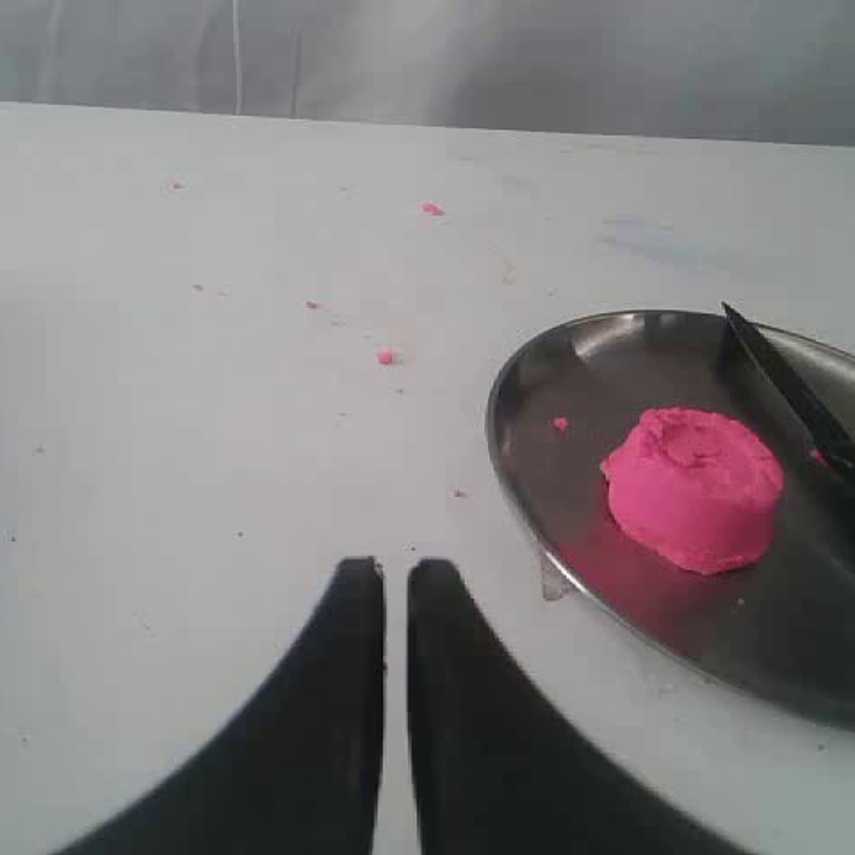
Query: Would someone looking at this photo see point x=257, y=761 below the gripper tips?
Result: yes
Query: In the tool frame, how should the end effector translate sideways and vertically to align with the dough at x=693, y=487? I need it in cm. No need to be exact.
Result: right 12, then down 8
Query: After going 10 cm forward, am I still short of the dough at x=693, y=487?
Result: yes
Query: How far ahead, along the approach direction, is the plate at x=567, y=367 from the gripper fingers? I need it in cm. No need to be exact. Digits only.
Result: 32
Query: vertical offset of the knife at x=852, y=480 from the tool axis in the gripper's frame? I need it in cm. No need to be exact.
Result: down 11
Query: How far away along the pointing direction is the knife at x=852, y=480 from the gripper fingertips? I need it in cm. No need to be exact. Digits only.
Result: 25
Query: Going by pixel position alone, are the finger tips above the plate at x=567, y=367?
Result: no
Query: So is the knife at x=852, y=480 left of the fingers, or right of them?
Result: right
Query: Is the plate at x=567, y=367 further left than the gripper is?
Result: no
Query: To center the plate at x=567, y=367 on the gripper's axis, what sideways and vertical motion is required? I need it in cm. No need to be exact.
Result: right 9, then down 8
